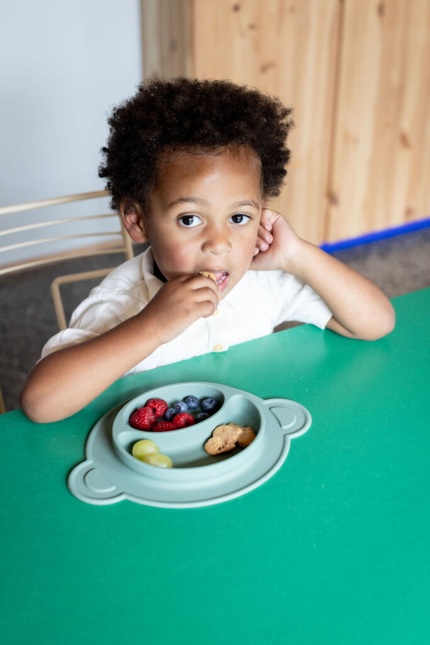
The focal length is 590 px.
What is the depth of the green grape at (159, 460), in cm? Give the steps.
Edges: (142, 459), (172, 466)
Real size ≈ 3.3 cm
Size in pixels = sqrt((172 - 142)^2 + (466 - 459)^2) = 31 px
Distance from the camera = focal length * real size / size in pixels = 590 * 3.3 / 31 = 62.8 cm
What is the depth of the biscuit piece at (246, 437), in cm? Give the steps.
Edges: (250, 427), (242, 449)
Real size ≈ 2.6 cm
Size in pixels = sqrt((250 - 242)^2 + (449 - 427)^2) = 23 px
Distance from the camera = focal length * real size / size in pixels = 590 * 2.6 / 23 = 66.7 cm
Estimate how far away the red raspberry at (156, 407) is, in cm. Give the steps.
Edges: (147, 400), (164, 415)
Real size ≈ 2.8 cm
Size in pixels = sqrt((164 - 147)^2 + (415 - 400)^2) = 23 px
Distance from the camera = focal length * real size / size in pixels = 590 * 2.8 / 23 = 71.8 cm
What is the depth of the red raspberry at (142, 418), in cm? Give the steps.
Edges: (128, 419), (156, 419)
Real size ≈ 3.3 cm
Size in pixels = 156 - 128 = 28 px
Distance from the camera = focal length * real size / size in pixels = 590 * 3.3 / 28 = 69.5 cm
